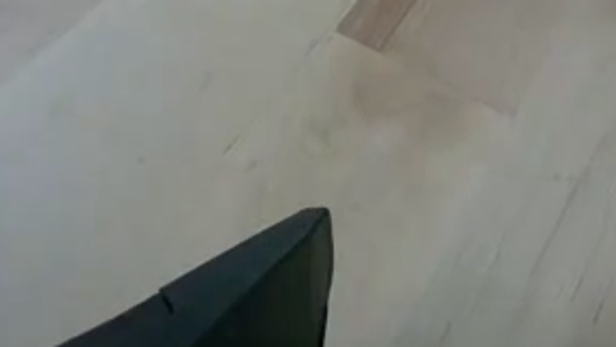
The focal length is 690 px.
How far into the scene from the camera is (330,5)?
15.8 cm

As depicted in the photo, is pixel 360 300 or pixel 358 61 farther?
pixel 358 61

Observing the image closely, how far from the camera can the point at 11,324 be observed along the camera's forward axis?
0.404 feet

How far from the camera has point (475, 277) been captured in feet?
0.41

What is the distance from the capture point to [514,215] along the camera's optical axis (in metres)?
0.13

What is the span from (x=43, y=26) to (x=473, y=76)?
89 mm

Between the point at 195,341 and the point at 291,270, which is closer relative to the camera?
the point at 195,341

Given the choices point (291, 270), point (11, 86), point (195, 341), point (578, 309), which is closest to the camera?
point (195, 341)

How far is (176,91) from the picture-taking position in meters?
0.15

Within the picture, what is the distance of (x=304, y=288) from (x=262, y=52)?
7.0cm

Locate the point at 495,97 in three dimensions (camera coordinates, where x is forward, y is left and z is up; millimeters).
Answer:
(146, -41, 16)

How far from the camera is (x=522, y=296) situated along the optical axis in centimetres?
12.4

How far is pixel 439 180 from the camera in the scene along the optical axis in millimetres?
136

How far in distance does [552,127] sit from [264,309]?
0.283ft

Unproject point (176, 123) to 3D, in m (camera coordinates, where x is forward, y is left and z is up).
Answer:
(0.142, 0.025, 0.010)

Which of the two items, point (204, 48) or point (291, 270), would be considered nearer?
point (291, 270)

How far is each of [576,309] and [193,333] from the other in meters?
0.08

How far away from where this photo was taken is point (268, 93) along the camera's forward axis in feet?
0.48

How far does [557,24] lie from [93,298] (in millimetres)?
113

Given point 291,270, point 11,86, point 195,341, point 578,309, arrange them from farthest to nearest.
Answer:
point 11,86
point 578,309
point 291,270
point 195,341

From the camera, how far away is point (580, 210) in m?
0.13

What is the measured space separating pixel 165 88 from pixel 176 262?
3.7cm

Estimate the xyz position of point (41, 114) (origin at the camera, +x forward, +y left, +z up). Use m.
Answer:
(0.142, 0.049, 0.011)
